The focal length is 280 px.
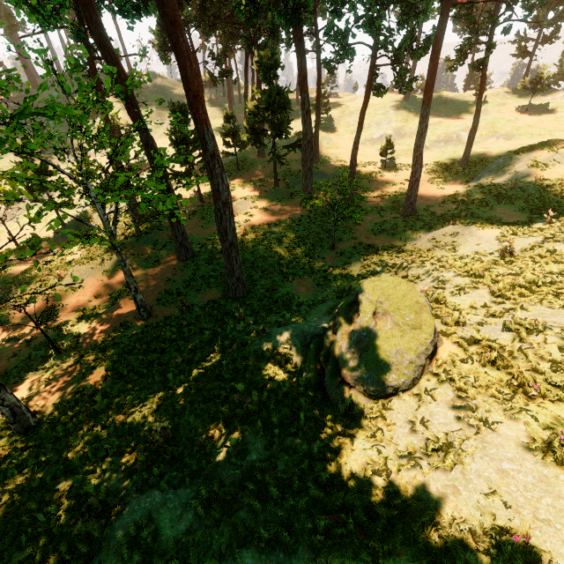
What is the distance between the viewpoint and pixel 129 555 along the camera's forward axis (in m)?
5.61

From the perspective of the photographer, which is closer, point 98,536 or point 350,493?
point 350,493

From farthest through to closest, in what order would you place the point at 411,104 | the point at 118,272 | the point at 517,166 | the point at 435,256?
the point at 411,104 → the point at 517,166 → the point at 118,272 → the point at 435,256

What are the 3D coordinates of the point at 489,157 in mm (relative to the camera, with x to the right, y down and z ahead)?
(22285, -13390, 30281)

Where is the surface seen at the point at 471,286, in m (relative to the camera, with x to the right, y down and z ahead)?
(7.33, 0.19, 10.93)

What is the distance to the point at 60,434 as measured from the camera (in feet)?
30.6

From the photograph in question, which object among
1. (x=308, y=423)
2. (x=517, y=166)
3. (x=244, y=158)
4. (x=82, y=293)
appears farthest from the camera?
(x=244, y=158)

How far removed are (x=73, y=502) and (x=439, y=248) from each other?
18.8 metres

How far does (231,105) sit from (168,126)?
13.5m

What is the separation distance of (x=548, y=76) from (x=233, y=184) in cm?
4637

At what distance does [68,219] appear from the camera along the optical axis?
32875mm

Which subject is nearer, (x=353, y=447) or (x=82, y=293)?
(x=353, y=447)

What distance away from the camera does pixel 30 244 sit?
924cm

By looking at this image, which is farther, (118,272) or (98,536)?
(118,272)

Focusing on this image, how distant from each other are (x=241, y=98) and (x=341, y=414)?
74927mm

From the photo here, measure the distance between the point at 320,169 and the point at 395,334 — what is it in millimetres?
28932

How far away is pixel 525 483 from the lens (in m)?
4.46

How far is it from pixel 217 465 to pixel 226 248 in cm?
1007

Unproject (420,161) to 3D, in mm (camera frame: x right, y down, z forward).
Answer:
(10182, -8825, 20688)

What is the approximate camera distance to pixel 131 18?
739 inches

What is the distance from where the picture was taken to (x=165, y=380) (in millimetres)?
10211

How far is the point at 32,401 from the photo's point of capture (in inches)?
439

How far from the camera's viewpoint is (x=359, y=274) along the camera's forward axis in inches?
634
